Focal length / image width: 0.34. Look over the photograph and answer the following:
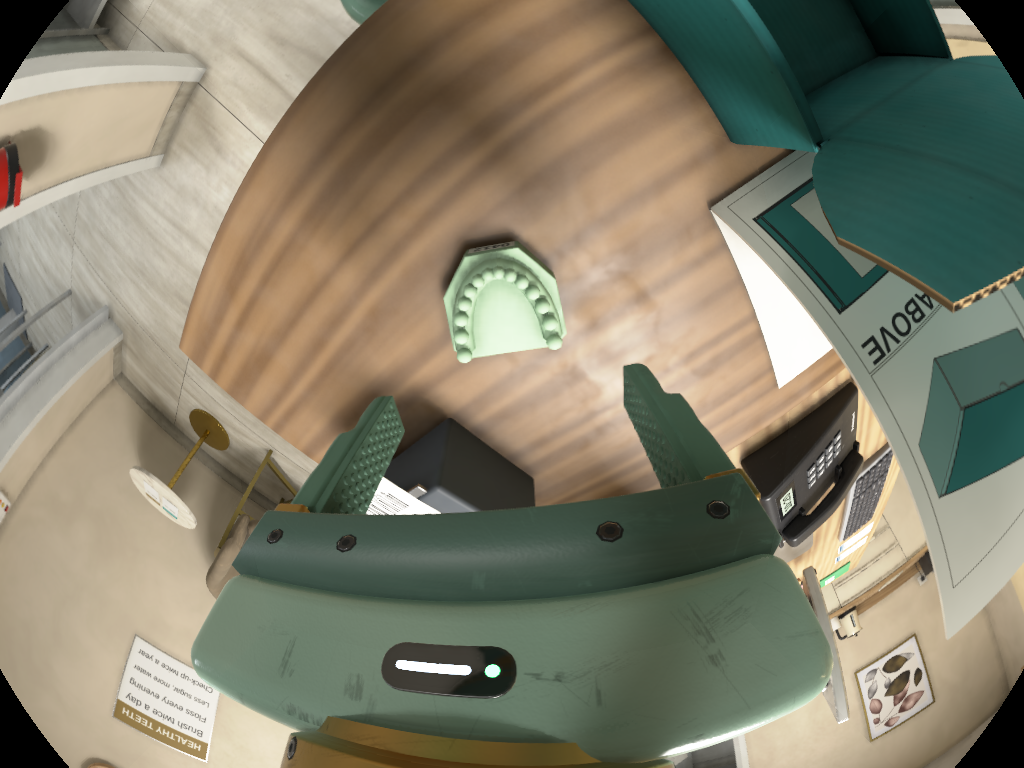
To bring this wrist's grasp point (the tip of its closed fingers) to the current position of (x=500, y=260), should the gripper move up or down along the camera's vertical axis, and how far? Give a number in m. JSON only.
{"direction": "up", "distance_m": 0.077}

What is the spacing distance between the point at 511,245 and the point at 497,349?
70 millimetres

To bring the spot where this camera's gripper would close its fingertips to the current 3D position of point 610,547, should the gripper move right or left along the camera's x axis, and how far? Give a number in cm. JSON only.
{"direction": "right", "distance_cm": 1.8}

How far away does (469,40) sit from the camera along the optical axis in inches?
5.11

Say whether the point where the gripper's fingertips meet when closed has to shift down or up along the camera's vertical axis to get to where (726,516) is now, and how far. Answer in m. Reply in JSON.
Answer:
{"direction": "down", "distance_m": 0.016}

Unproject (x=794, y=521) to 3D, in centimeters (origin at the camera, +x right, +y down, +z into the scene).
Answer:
(41.6, 20.3, 37.5)

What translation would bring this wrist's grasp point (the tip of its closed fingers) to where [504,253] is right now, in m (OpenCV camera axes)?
(-0.002, -0.082, 0.042)

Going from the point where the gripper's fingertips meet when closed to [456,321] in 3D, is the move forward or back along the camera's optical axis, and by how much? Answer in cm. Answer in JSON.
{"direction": "forward", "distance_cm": 5.1}

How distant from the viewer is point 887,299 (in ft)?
0.352

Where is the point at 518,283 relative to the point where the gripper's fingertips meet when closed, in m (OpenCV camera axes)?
(0.006, -0.063, 0.037)

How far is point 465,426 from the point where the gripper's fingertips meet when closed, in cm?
15.0

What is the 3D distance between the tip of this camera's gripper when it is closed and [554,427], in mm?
151

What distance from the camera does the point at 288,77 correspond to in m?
0.604

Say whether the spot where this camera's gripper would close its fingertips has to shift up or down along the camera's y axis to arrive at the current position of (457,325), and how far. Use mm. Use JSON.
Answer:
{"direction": "up", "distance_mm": 42}

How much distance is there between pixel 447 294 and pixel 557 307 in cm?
6.8

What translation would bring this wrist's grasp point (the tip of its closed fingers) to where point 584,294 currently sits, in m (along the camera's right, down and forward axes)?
(0.050, -0.066, 0.073)

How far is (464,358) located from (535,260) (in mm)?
74

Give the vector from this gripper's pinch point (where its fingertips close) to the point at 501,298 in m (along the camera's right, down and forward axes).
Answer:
(-0.004, -0.059, 0.059)

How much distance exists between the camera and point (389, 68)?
0.137m

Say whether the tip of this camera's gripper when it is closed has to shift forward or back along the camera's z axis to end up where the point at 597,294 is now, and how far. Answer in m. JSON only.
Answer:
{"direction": "forward", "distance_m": 0.073}
